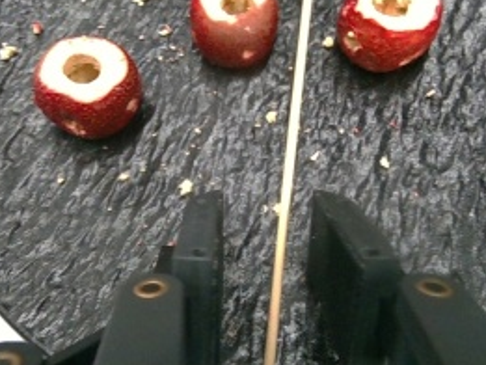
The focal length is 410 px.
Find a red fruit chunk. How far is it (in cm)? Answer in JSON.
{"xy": [86, 77], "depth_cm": 12.2}
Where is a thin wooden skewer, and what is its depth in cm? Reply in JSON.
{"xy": [272, 321], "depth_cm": 10.8}
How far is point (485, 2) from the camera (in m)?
0.13
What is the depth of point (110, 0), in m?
0.15
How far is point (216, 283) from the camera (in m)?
0.08
